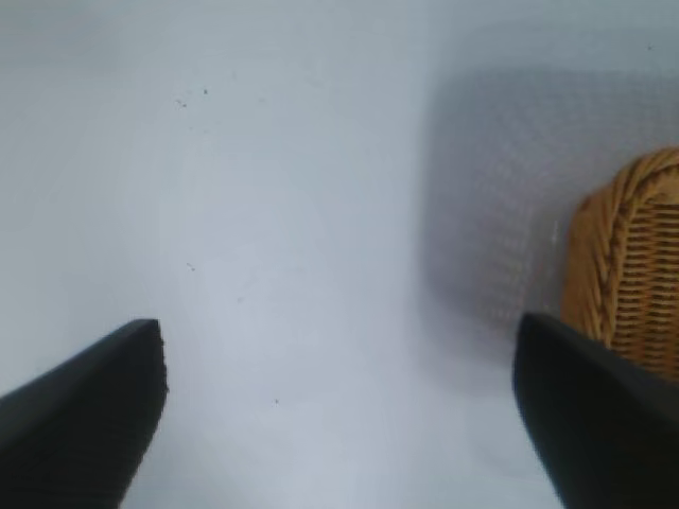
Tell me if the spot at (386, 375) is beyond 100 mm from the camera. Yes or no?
Yes.
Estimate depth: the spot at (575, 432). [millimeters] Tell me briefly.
98 mm, roughly.
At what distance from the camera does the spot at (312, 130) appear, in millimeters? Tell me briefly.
Somewhere near 314 mm.
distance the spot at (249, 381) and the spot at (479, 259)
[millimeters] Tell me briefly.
My estimate is 160 mm.
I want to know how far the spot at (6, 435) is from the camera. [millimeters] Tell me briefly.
Looks like 73 mm.
